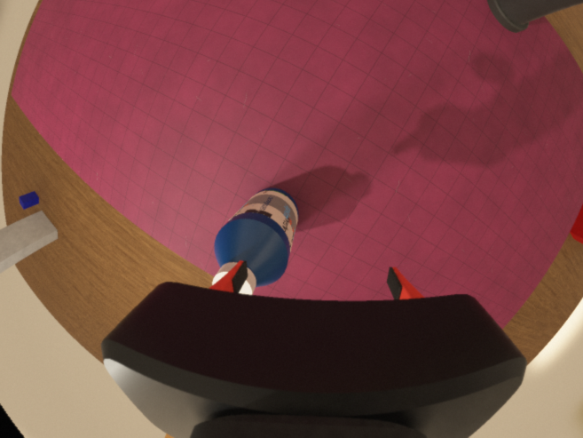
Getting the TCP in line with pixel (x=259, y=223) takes 5.0 centimeters left and 0.2 centimeters up.
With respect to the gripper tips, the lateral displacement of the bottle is 4.8 centimeters left.
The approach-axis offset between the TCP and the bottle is 6.2 centimeters.
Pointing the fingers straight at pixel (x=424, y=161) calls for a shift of 14.0 centimeters right and 4.8 centimeters up.
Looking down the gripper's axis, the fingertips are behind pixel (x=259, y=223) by 7.3 centimeters.
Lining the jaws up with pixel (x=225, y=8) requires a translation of 13.2 centimeters left and 27.0 centimeters up.
